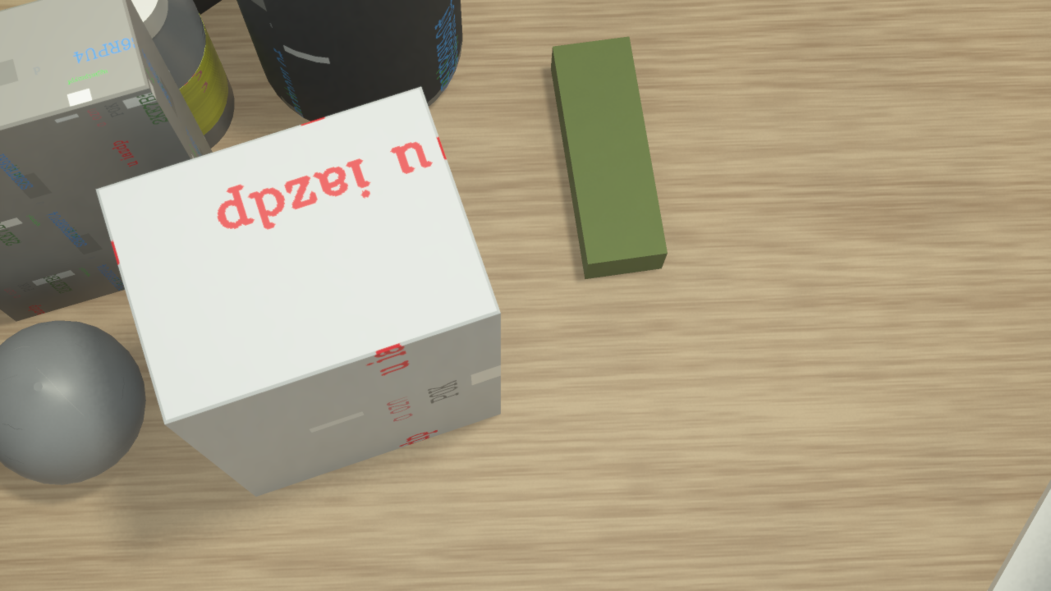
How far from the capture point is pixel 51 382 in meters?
0.513

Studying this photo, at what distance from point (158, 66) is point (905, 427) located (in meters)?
0.294

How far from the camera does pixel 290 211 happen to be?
1.384 ft

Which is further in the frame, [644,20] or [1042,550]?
[644,20]

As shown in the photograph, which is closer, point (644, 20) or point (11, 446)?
point (11, 446)

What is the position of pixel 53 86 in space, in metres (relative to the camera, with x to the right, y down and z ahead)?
(-0.127, -0.056, 0.420)

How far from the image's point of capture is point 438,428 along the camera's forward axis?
1.819 ft

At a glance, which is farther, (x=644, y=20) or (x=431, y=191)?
(x=644, y=20)

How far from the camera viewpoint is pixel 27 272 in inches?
20.80

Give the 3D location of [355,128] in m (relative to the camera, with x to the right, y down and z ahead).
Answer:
(-0.047, -0.046, 0.428)

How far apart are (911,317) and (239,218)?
0.274 meters

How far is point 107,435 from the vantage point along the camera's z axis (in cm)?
52.3

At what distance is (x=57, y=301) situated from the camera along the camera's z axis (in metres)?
0.567

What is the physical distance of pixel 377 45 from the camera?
51.5 centimetres

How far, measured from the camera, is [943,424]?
57.1 cm

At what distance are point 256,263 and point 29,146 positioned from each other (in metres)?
0.075

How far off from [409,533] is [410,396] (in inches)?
3.72
